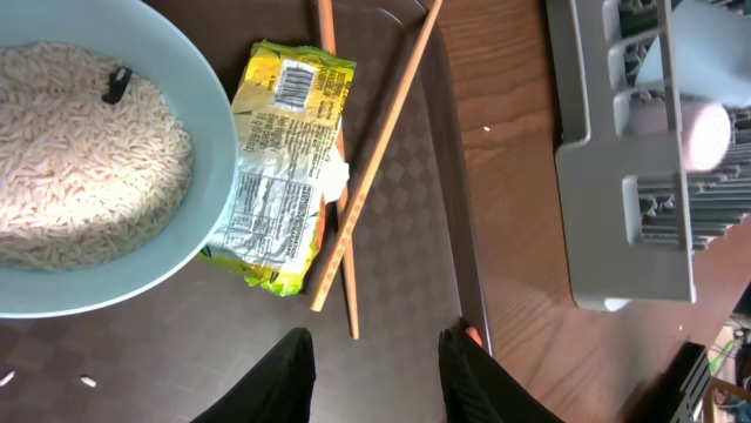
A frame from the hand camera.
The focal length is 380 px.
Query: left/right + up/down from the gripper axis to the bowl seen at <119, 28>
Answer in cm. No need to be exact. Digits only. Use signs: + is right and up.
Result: -11, 7
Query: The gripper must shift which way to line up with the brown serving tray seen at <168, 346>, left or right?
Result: left
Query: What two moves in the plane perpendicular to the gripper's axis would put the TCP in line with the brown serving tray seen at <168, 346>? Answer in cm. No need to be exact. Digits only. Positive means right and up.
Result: -10, -7
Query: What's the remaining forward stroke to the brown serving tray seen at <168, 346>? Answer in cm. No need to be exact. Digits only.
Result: 7
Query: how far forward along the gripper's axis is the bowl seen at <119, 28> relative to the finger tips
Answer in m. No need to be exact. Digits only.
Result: 0.10
